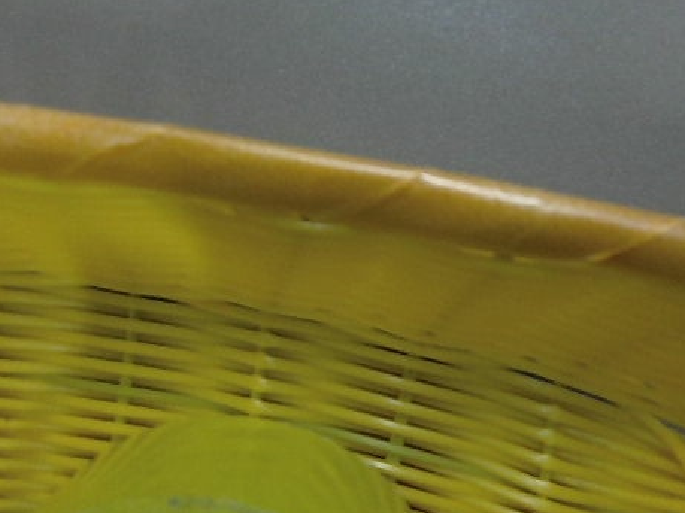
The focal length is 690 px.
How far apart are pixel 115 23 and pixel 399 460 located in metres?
0.135

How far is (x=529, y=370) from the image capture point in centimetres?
16.8

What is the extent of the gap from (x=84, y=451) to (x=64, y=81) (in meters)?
0.096

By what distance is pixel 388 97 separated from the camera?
0.182 metres

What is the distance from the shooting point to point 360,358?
17.3 cm

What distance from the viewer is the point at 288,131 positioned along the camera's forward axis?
0.182 meters

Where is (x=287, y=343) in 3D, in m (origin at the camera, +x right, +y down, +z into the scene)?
(-0.014, 0.022, 0.172)

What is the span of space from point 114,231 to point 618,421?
12.6cm

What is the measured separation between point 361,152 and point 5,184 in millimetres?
89

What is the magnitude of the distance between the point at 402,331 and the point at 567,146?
0.221ft

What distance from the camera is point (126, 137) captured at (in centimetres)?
11.2

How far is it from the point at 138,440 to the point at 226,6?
0.369 ft

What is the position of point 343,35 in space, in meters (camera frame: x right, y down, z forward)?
(0.000, -0.058, 0.182)

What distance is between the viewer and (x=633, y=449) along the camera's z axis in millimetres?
170

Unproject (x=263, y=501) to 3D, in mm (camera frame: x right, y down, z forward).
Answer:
(-15, 46, 130)

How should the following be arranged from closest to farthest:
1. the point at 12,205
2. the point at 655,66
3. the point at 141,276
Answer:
the point at 12,205
the point at 141,276
the point at 655,66

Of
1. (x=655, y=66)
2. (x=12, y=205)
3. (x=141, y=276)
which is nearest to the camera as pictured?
(x=12, y=205)

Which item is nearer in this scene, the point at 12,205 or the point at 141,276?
the point at 12,205

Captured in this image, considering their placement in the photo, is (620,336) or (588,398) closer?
(620,336)

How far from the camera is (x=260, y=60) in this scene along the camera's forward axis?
0.597 feet

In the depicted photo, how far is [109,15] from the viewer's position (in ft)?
0.598

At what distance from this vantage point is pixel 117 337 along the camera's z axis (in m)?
0.175

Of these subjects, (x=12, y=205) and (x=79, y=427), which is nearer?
(x=12, y=205)
